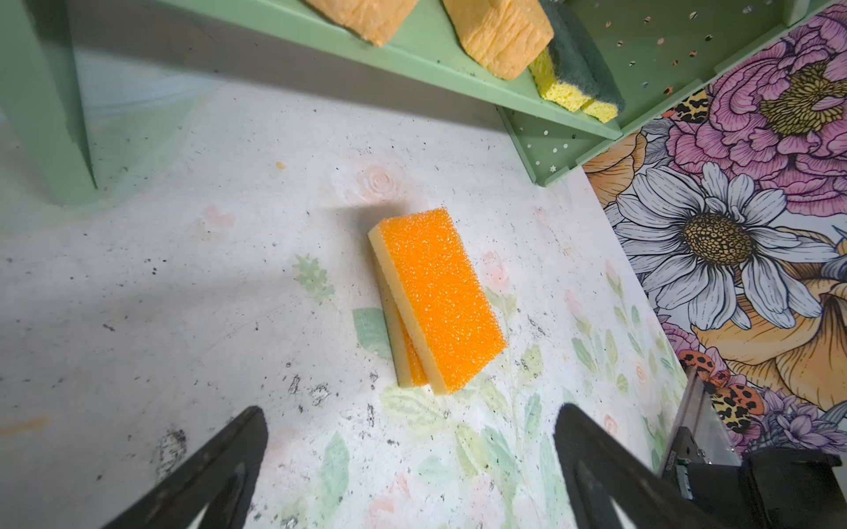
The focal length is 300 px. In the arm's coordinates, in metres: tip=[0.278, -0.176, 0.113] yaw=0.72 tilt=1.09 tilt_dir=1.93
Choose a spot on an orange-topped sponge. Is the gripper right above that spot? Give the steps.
Orange-topped sponge: at (448, 316)
Spot straight below the gripper: (307, 431)
Error right in the picture ≈ 0.072 m
Error up in the picture ≈ 0.064 m
Picture right, in the arm's axes = (cos(yaw), sin(yaw)) = (cos(0.72), sin(0.72)) = (0.752, 0.659)
Picture up, in the arm's axes = (-sin(yaw), cos(yaw)) = (-0.659, 0.752)
Move = error right × picture right + error up × picture up = 0.072 × (0.752, 0.659) + 0.064 × (-0.659, 0.752) = (0.012, 0.096) m
Goal = tip + move = (0.278, -0.176) + (0.012, 0.096) = (0.290, -0.080) m
Distance to move = √(0.012² + 0.096²) = 0.097 m
Lined up (within 0.02 m)? 0.097 ≥ 0.02, so no
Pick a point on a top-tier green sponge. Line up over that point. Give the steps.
Top-tier green sponge: at (575, 81)
Spot straight below the gripper: (307, 431)
Error right in the picture ≈ 0.119 m
Error up in the picture ≈ 0.213 m
Picture right, in the arm's axes = (cos(yaw), sin(yaw)) = (cos(0.72), sin(0.72)) = (0.752, 0.659)
Picture up, in the arm's axes = (-sin(yaw), cos(yaw)) = (-0.659, 0.752)
Move = error right × picture right + error up × picture up = 0.119 × (0.752, 0.659) + 0.213 × (-0.659, 0.752) = (-0.051, 0.239) m
Goal = tip + move = (0.278, -0.176) + (-0.051, 0.239) = (0.227, 0.063) m
Distance to move = √((-0.051)² + 0.239²) = 0.244 m
Lined up already (within 0.02 m)? 0.244 ≥ 0.02, so no
